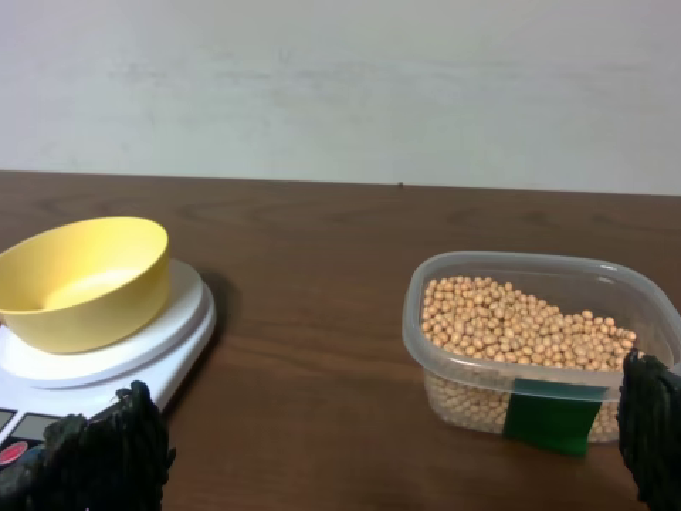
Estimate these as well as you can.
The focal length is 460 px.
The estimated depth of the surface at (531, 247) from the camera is 18.4 in.
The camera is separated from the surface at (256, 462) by 11.0 in.
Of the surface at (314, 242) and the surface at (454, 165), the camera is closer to the surface at (314, 242).
